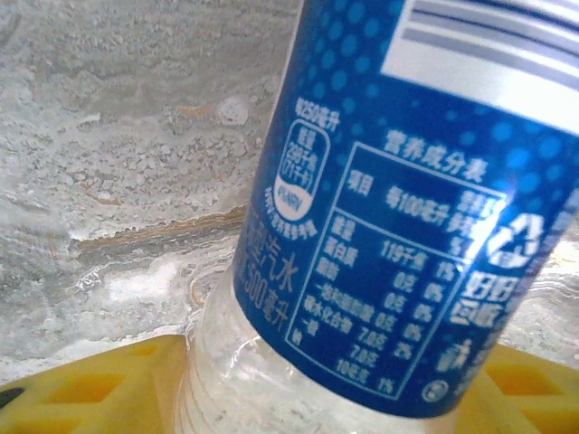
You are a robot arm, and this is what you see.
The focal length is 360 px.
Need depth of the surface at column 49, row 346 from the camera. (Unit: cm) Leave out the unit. 16.3
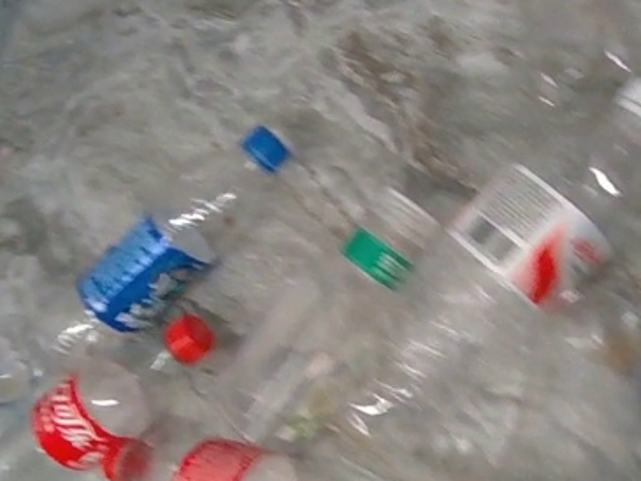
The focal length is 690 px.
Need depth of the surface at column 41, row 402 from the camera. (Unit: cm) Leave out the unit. 47.0
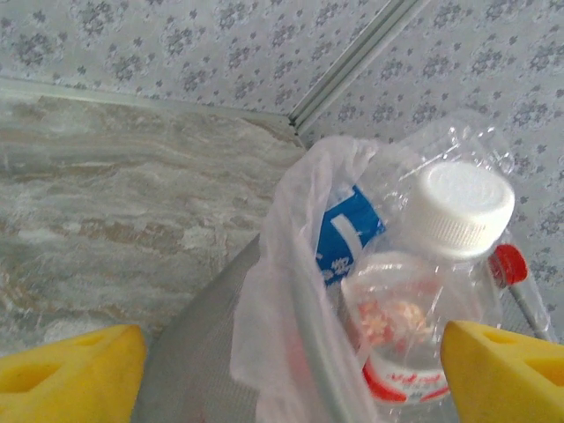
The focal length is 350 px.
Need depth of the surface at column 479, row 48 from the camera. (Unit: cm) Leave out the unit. 59.6
